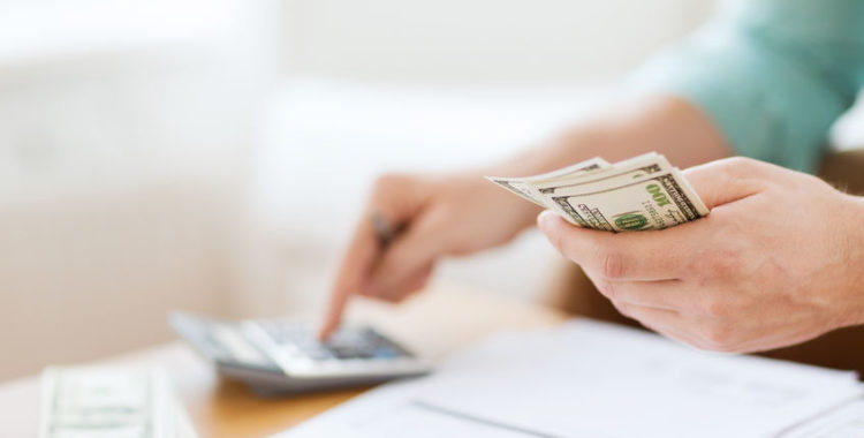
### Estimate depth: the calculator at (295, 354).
roughly 0.929 m

